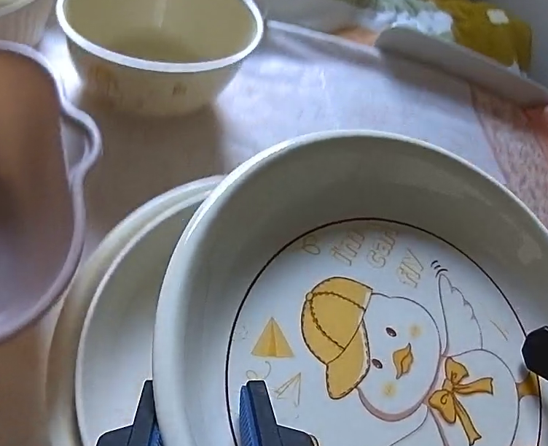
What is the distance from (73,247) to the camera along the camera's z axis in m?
0.136

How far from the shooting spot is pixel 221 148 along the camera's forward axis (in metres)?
0.259

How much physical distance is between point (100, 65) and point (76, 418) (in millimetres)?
159

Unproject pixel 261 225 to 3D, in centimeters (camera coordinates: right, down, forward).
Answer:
(-0.4, 0.1, 14.0)

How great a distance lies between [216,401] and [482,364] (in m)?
0.099

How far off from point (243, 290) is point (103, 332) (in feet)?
0.188

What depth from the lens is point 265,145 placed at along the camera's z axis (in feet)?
0.893

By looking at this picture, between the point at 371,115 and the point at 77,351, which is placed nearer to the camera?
the point at 77,351

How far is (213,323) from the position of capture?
12.2 cm

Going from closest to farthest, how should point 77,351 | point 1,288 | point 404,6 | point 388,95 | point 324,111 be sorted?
point 77,351 < point 1,288 < point 324,111 < point 388,95 < point 404,6

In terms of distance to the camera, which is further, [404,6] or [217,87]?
[404,6]

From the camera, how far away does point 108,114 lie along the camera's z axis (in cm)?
24.4

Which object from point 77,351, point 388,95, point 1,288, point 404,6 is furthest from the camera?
point 404,6

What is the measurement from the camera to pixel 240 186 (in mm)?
128

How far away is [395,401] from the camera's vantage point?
0.433ft

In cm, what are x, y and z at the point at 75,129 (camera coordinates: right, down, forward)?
(-7.6, -3.9, 16.3)

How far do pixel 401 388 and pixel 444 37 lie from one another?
834 mm

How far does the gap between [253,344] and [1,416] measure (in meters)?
0.116

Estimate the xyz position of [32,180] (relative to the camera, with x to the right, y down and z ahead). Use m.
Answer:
(-0.113, -0.023, 0.192)

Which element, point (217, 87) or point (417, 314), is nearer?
point (417, 314)

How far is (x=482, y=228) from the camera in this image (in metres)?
0.168

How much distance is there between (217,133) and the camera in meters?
0.264

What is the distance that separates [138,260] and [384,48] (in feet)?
1.010
